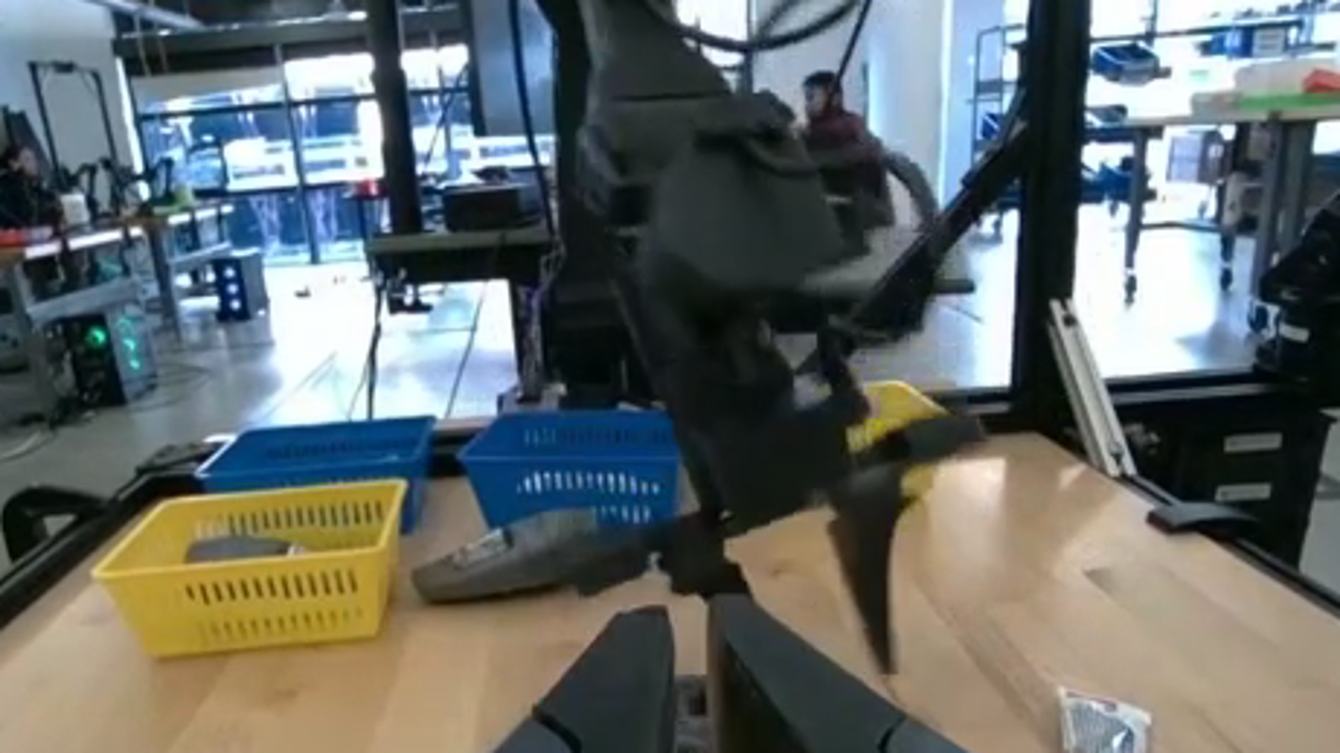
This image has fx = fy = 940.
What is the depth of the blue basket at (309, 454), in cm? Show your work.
Actual span ≈ 14.8 cm
Opposite edges: (235, 438), (427, 475)
Span in the image = √((427 - 235)² + (475 - 438)²) = 196 px
Depth = focal length × actual span / span in the image = 940 × 14.8 / 196 = 71.0 cm
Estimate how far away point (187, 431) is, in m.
3.296
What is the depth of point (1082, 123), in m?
0.689
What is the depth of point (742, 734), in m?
0.087
